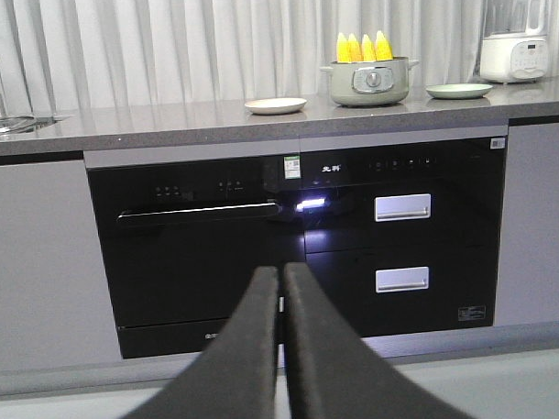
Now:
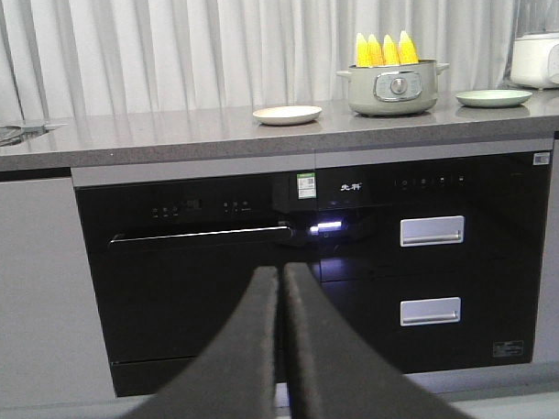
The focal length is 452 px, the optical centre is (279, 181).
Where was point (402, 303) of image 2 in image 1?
[377, 272]
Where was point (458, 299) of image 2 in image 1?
[427, 268]
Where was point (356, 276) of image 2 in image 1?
[336, 248]
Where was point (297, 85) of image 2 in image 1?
[285, 79]
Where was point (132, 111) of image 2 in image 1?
[133, 103]
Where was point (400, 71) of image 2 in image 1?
[375, 67]
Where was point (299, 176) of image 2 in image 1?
[285, 159]
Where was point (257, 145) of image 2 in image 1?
[248, 131]
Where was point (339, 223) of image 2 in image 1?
[322, 200]
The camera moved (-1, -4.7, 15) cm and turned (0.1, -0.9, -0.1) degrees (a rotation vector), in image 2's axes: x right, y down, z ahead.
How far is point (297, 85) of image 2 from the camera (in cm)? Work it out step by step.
Match in image 1: (285, 79)
Lens distortion: small
Without the rotation = (285, 79) rotated by (-0.1, 0.9, 0.1) degrees = (292, 80)
Disparity in x = 292 − 297 = -5 px, too small to triangulate
Depth by eye ≈ 166.6 cm
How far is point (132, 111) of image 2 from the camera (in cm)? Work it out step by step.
Match in image 1: (133, 103)
Lens distortion: small
Without the rotation = (133, 103) rotated by (-0.1, 0.9, 0.1) degrees = (141, 104)
Disparity in x = 141 − 132 = 9 px, too small to triangulate
Depth by eye ≈ 168.8 cm
